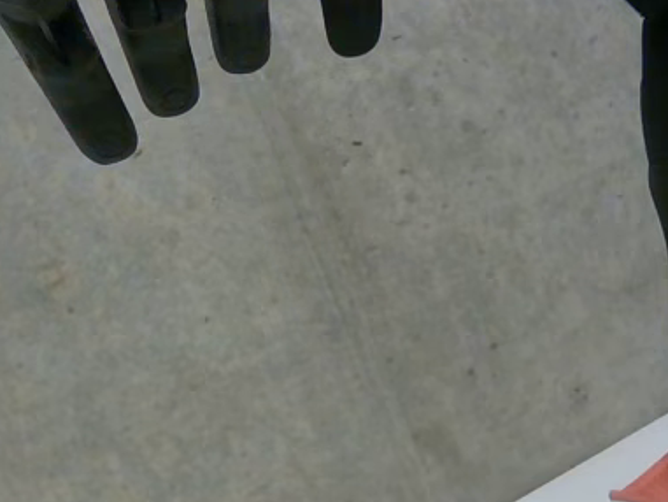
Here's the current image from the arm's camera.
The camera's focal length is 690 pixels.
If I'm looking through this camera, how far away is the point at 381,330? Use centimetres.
Relative to the camera, the point at 381,330 sits at a depth of 71.8 centimetres.
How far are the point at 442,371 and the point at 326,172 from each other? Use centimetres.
The point at 442,371 and the point at 326,172 are 24.3 centimetres apart.
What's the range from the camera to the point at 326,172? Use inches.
From the viewpoint of this photo, the point at 326,172 is 28.4 inches away.
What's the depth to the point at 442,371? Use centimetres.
The point at 442,371 is at a depth of 73.0 centimetres.
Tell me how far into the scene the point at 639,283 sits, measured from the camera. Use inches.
The estimated depth of the point at 639,283 from the camera is 31.4 inches.
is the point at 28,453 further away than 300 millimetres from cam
Yes.
